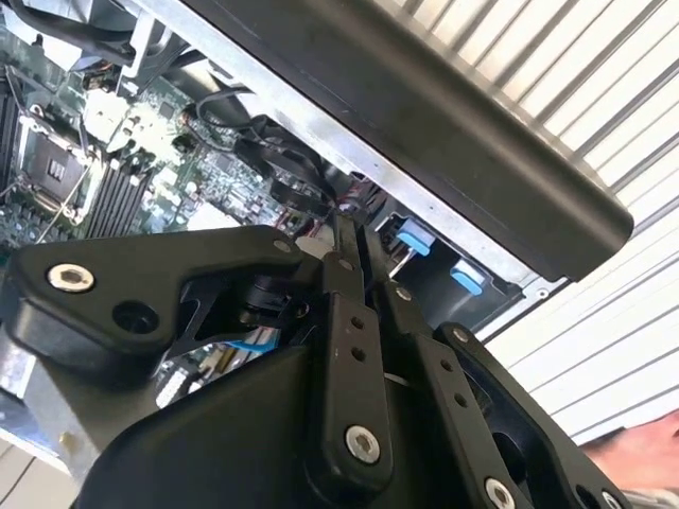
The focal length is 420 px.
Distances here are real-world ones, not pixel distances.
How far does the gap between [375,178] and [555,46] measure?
0.627ft

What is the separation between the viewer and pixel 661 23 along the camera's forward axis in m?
0.251

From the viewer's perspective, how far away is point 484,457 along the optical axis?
72 mm

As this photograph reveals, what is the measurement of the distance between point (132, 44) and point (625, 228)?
21.2 centimetres

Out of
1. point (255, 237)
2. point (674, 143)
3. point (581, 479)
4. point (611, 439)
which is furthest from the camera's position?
point (611, 439)

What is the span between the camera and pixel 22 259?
68 mm

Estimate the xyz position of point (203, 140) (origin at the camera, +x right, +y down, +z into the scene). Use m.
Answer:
(-0.109, -0.091, 0.340)

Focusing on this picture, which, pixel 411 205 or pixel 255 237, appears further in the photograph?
pixel 411 205

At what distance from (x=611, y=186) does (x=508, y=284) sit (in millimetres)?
177

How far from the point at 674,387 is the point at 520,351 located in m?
0.138

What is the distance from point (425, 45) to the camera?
15.2 cm

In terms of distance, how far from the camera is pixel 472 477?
66 millimetres

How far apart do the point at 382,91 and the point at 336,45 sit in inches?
0.89

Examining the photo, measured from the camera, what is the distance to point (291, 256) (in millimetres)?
112

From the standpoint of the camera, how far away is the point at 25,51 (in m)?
0.335

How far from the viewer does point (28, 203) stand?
16.53 inches

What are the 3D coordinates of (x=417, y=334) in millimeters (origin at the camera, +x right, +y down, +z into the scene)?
(19, 20, 103)

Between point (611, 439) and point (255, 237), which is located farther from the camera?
point (611, 439)

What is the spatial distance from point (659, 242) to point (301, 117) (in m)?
0.305

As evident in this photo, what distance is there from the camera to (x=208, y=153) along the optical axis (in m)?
0.349

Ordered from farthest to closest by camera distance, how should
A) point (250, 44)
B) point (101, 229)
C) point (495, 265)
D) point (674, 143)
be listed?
point (101, 229) > point (674, 143) > point (495, 265) > point (250, 44)

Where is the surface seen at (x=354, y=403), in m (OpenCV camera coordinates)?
(0.003, 0.026, 0.072)

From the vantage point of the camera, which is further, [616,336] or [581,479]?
[616,336]
